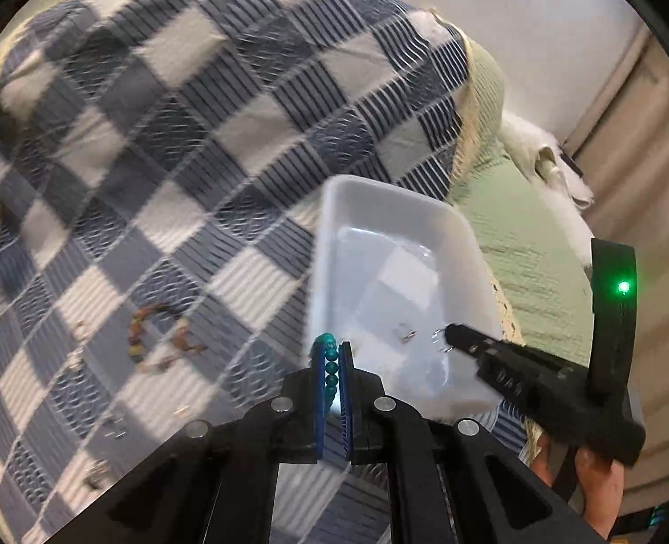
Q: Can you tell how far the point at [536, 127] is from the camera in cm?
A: 45.6 cm or so.
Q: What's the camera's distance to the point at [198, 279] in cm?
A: Maybe 27.6 cm.
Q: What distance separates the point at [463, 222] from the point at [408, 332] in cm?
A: Around 17.6 cm, point to point.
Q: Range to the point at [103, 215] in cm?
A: The depth is 24.9 cm.
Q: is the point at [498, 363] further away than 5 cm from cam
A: yes
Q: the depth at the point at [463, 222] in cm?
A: Maybe 35.7 cm.
